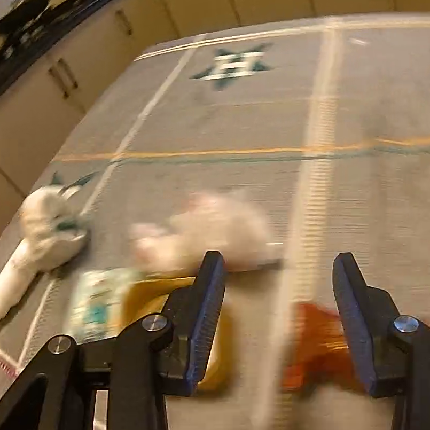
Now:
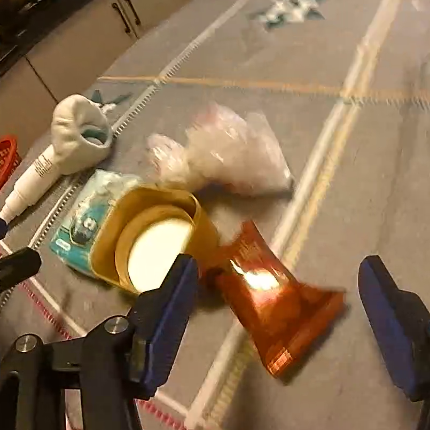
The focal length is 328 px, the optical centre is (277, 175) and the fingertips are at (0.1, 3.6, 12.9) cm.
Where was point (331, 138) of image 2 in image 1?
[307, 199]
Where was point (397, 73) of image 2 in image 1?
[355, 119]
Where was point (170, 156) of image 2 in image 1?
[157, 244]
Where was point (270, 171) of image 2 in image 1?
[261, 245]
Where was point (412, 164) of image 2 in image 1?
[388, 211]
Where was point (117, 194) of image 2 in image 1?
[109, 291]
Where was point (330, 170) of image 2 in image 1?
[312, 233]
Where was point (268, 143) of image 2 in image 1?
[254, 218]
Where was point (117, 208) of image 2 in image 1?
[116, 309]
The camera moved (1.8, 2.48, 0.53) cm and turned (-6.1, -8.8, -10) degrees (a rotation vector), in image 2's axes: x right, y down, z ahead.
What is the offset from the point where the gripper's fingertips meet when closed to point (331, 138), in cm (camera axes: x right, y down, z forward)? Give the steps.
Same point in image 1: (307, 199)
Lens distortion: small
Without the rotation = (307, 199) rotated by (6.1, 8.8, 10) degrees = (357, 174)
Disparity in y = 174 - 138 = 36 px
Pixels from centre = 174 - 175 = -1 px
Depth = (focal length * move down - pixels from centre * move ahead) / disparity = (328 * 2.48 - (-1) * 0.53) / 36 = (813.44 - (-0.53)) / 36 = 813.97 / 36 = 22.6 cm
Right of the camera = (x - centre x) * depth / focal length = (331 - 277) * 22.6 / 328 = 3.7 cm
Down from the camera = (y - centre y) * depth / focal length = (138 - 175) * 22.6 / 328 = -2.5 cm
From the fingertips = (right, down, depth) - fingertips = (3.7, -2.5, 22.6) - (0.1, 3.6, 12.9) = (3.6, -6.1, 9.7) cm
Would the fingertips close on that exact spot? no
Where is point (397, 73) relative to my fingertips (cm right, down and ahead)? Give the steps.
Same point in image 1: (355, 119)
Lens distortion: too large to triangulate
Depth by eye ~ 25.2 cm
Right of the camera ~ 10.0 cm
Down from the camera ~ -8.5 cm
From the fingertips = (right, down, depth) - fingertips = (10.0, -8.5, 25.2) - (0.1, 3.6, 12.9) = (9.9, -12.1, 12.3) cm
Would the fingertips close on that exact spot? no
